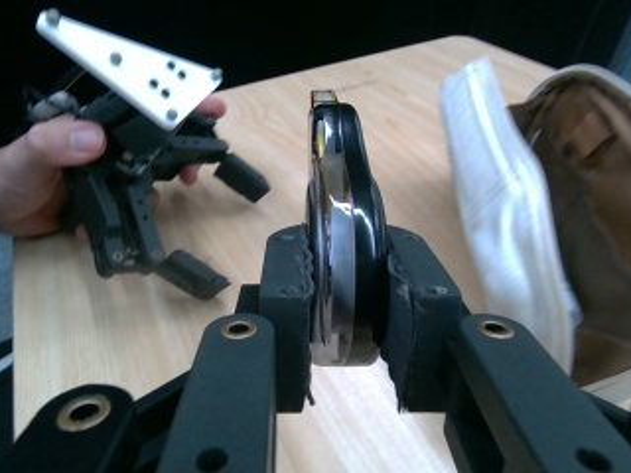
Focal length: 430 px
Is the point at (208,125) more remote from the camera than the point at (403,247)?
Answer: yes
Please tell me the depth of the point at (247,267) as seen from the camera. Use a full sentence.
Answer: Relative to the camera, the point at (247,267) sits at a depth of 29.3 cm.
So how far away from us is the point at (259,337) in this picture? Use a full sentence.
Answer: The camera sees the point at (259,337) at a depth of 6.7 cm.
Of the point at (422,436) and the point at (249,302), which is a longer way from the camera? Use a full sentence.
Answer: When the point at (422,436) and the point at (249,302) are compared by camera distance, the farther is the point at (422,436).
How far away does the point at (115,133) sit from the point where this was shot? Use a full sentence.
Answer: The scene depth at the point at (115,133) is 23.3 cm.
